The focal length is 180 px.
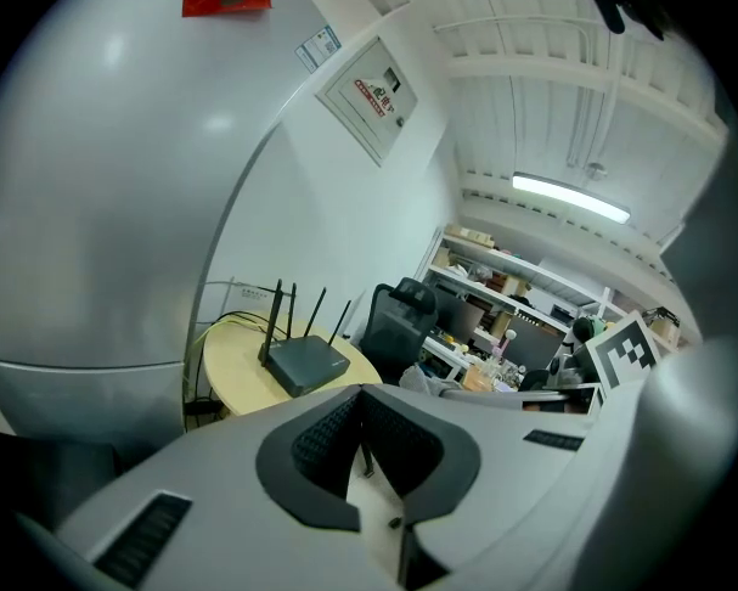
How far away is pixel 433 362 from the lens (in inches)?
91.48

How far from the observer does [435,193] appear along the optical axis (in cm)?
189.5

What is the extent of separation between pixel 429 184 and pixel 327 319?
1.71 metres

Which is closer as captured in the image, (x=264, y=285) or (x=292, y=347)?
(x=292, y=347)

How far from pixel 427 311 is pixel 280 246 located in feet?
3.40

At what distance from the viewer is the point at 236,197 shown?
49.3 cm

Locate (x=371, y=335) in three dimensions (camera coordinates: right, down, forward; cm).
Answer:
(1.7, 26.8, 122.6)

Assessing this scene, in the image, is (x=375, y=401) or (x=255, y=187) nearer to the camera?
(x=375, y=401)

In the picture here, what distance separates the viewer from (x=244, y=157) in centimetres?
44.7

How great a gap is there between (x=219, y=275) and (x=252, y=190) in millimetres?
333

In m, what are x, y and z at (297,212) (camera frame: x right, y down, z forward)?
(-0.297, -0.345, 0.687)

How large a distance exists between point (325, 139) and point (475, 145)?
7.299ft

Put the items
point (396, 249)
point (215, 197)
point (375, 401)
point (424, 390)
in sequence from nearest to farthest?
1. point (375, 401)
2. point (424, 390)
3. point (215, 197)
4. point (396, 249)

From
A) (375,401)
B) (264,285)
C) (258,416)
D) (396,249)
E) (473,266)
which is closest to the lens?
(258,416)

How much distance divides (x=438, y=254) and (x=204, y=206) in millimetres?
2339

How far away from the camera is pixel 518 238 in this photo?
2.37m

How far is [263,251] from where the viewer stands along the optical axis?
0.66m

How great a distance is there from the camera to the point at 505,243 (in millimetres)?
2698

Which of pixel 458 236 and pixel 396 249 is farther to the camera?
pixel 458 236

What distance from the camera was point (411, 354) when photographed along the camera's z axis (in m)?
1.28

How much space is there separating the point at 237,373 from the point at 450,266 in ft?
7.80

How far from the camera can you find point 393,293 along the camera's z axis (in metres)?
1.24

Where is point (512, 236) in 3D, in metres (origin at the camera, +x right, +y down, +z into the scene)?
(2.293, -0.922, 2.420)
